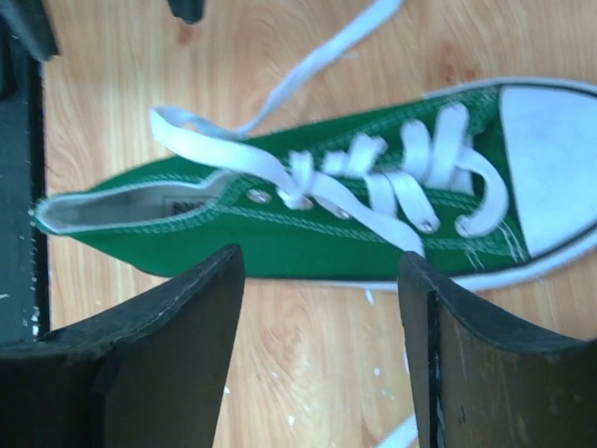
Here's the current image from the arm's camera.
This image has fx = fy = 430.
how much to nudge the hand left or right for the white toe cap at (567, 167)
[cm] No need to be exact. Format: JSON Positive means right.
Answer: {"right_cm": 10}
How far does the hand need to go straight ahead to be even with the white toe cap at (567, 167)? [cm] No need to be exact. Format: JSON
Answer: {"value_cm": 4}
